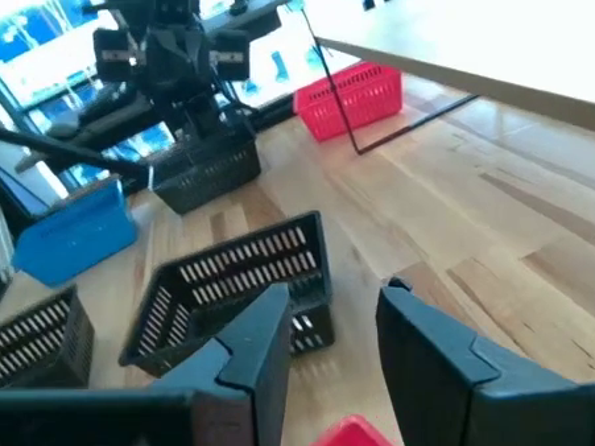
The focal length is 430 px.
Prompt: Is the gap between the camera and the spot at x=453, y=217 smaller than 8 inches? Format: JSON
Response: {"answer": false}

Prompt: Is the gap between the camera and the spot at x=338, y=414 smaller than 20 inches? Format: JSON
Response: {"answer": true}

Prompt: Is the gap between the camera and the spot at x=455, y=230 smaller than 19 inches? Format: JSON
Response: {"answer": true}

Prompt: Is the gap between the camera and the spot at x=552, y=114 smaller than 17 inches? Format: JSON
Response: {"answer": true}

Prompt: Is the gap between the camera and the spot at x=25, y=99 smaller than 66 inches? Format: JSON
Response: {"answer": false}

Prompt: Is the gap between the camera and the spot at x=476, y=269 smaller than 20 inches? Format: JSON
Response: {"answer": true}

